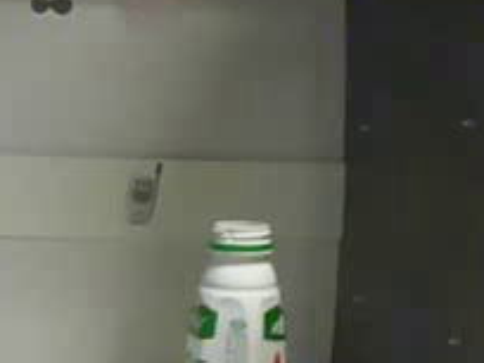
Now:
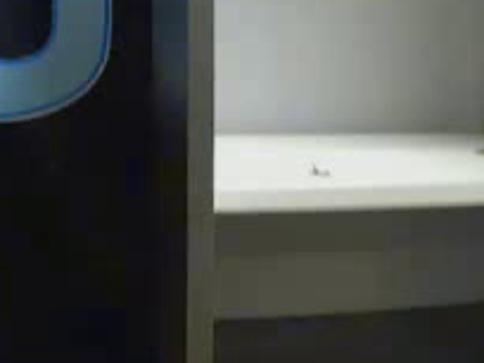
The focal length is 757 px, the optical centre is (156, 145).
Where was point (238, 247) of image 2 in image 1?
out of view
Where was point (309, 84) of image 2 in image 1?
out of view
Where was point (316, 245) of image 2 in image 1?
out of view
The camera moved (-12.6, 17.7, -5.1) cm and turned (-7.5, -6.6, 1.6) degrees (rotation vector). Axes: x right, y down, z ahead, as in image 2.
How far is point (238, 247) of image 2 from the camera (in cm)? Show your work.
In image 1: out of view, so can't triangulate
Depth ≈ 68.6 cm
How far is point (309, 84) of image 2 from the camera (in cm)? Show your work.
In image 1: out of view, so can't triangulate
Depth ≈ 70.5 cm
